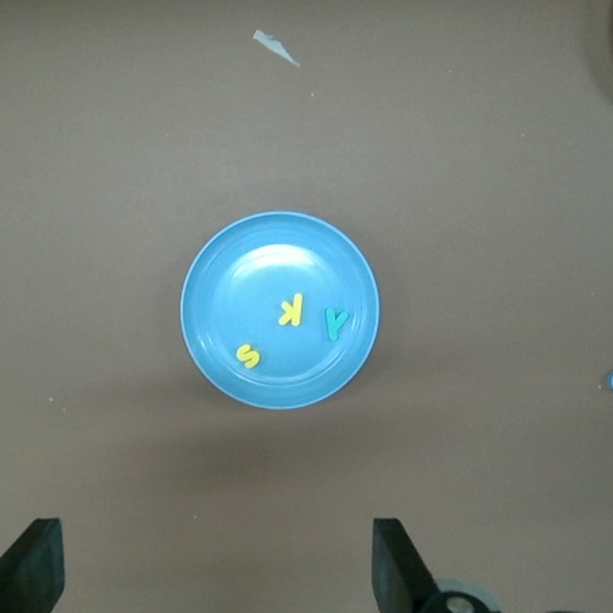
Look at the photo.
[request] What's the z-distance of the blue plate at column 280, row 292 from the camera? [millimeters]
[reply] 537
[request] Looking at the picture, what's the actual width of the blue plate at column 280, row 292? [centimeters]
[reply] 19.6
